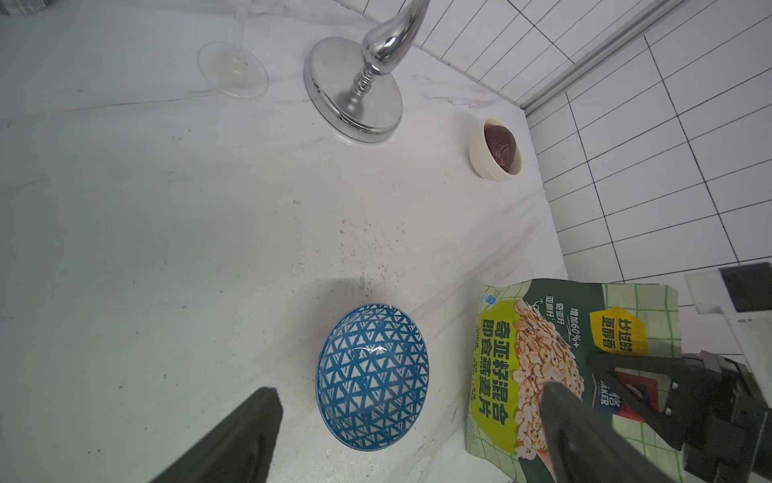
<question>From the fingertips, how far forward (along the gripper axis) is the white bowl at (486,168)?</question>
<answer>42.1 centimeters.</answer>
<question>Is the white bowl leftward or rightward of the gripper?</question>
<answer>Right.</answer>
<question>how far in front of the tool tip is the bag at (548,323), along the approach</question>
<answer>15.8 centimeters.</answer>
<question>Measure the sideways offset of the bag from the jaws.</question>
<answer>Right by 15.8 centimeters.</answer>
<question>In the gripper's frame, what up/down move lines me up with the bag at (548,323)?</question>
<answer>Down by 11.2 centimeters.</answer>
